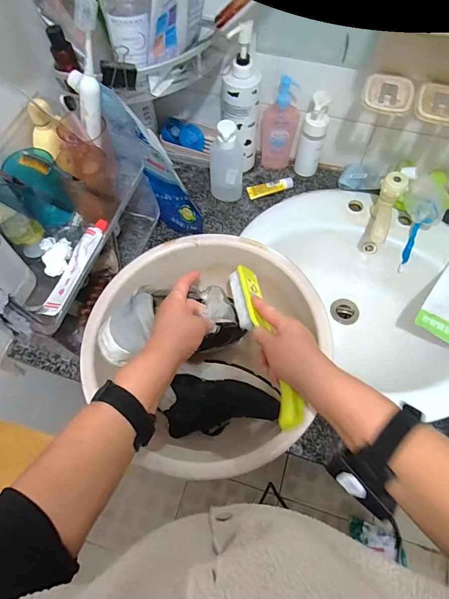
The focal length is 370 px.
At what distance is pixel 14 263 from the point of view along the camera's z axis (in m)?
0.475

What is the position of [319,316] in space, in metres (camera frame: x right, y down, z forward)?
(0.128, 0.023, 0.496)

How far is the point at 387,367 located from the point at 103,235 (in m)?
0.562

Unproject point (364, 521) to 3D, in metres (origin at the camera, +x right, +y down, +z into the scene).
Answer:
(0.445, 0.706, 1.170)

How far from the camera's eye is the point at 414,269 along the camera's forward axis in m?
0.718

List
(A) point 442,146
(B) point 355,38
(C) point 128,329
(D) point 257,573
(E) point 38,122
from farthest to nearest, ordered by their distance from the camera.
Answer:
(A) point 442,146, (B) point 355,38, (E) point 38,122, (C) point 128,329, (D) point 257,573

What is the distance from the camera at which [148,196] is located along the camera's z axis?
701 mm

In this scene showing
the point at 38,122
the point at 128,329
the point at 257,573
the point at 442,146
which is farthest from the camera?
the point at 442,146

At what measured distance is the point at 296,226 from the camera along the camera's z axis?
74.2cm

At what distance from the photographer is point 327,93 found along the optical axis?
67.0cm

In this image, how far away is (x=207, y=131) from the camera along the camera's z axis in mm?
807

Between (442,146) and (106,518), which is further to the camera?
(442,146)

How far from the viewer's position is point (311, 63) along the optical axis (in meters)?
0.639

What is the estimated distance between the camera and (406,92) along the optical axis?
0.540 m

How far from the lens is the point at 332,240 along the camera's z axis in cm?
75.4

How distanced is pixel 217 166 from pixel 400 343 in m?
0.492

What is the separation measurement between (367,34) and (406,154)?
0.241m

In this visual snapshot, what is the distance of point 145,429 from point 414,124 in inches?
27.11

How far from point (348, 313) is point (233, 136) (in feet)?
1.405

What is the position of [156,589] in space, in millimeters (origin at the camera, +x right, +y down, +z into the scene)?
(-43, 181, 230)

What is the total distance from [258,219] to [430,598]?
2.041ft

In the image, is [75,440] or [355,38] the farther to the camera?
[355,38]

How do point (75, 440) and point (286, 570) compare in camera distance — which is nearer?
point (286, 570)
